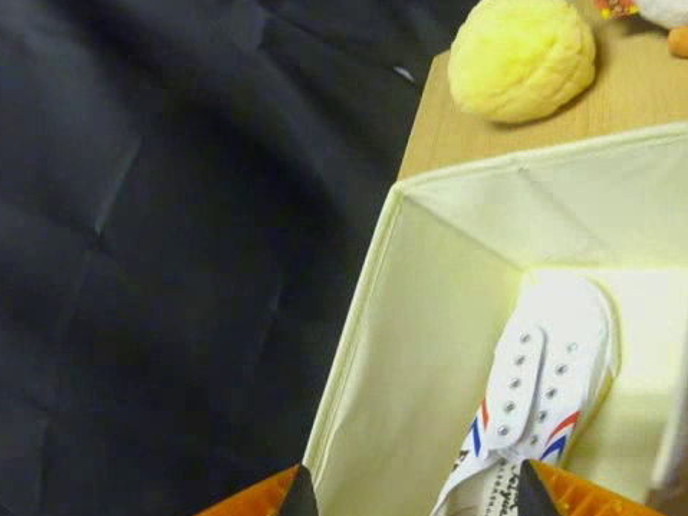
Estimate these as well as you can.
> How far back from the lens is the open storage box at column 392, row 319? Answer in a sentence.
In this image, the depth of the open storage box at column 392, row 319 is roughly 28.3 cm.
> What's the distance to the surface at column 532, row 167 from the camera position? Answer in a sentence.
Judging by eye, the surface at column 532, row 167 is 20.7 cm from the camera.
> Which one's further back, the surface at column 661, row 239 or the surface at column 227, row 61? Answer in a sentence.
Given the surface at column 661, row 239 and the surface at column 227, row 61, the farther one from the lens is the surface at column 227, row 61.
